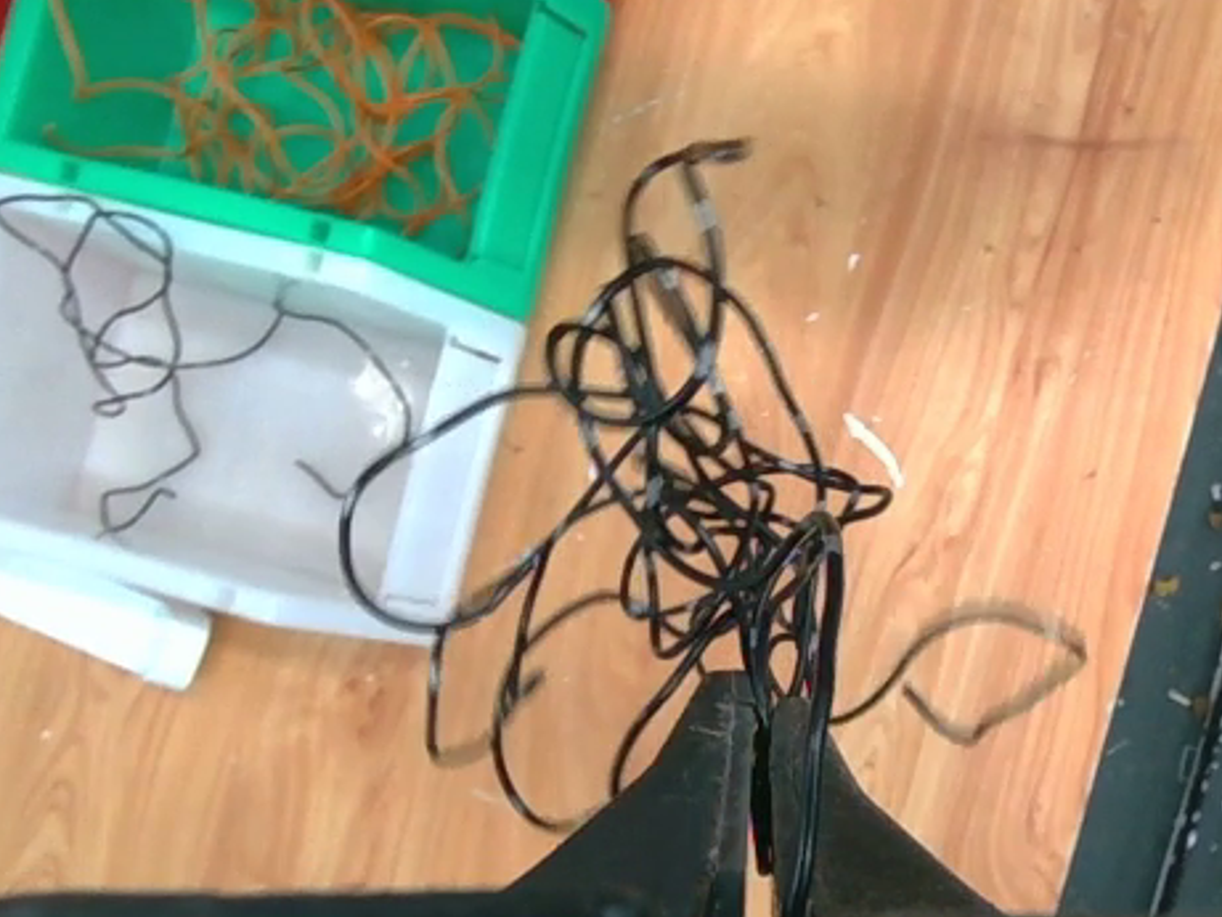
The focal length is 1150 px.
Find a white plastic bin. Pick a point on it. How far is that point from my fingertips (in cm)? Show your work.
Where the fingertips would meet: at (762, 708), depth ≈ 14.9 cm
White plastic bin: at (9, 446), depth ≈ 40.5 cm
Forward = object depth - fingertip depth = 40.5 - 14.9 = 25.6 cm
Right of the fingertips ≈ -27.0 cm
Down from the fingertips ≈ -6.1 cm
Straight-line distance = √(forward² + right² + down²) = √(25.6² + (-27.0)² + (-6.1)²) = 37.7 cm
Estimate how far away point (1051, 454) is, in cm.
42.6
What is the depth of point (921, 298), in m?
0.431
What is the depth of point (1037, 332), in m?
0.428
